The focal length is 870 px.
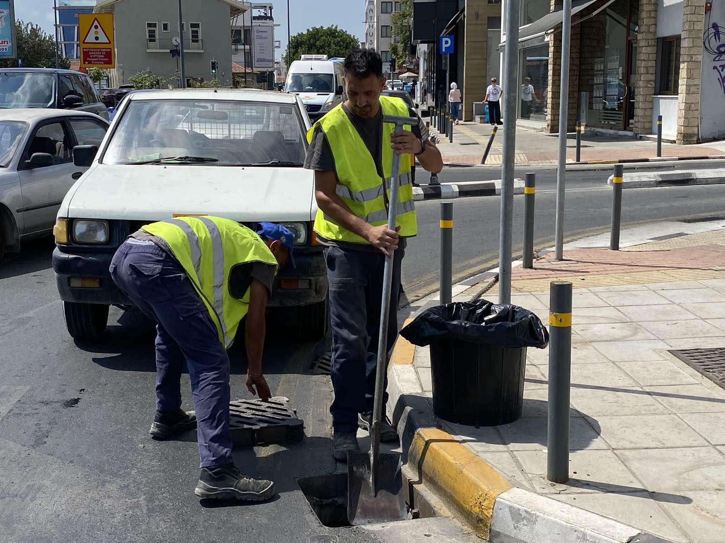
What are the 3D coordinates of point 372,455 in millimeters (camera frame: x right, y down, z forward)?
(48, 913, 4312)

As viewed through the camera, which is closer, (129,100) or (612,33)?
(129,100)

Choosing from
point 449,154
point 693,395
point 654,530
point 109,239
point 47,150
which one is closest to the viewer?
point 654,530

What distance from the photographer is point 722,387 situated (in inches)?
199

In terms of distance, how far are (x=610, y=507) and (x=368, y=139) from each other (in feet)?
6.91

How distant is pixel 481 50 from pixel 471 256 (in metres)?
31.2

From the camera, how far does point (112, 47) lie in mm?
27672

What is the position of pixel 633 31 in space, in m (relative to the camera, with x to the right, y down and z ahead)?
(7.62, -6.77, 24.55)

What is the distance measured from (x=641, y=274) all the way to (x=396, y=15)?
75218mm

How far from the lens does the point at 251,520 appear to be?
393cm

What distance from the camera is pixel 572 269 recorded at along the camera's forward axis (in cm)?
854

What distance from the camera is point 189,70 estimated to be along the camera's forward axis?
227 ft

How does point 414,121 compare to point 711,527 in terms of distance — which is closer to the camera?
point 711,527

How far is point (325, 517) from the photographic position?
14.0 ft

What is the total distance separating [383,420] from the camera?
194 inches

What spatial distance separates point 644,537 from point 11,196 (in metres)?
7.94

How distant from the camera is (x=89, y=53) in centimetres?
2742

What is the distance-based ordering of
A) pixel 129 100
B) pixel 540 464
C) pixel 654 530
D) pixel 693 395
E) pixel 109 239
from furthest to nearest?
pixel 129 100
pixel 109 239
pixel 693 395
pixel 540 464
pixel 654 530

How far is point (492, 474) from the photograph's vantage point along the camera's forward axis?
392 cm

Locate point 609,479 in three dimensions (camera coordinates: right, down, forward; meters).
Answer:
(1.10, 0.93, 3.90)

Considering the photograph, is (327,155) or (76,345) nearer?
(327,155)

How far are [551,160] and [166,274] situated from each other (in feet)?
57.3

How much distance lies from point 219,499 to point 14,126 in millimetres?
7539
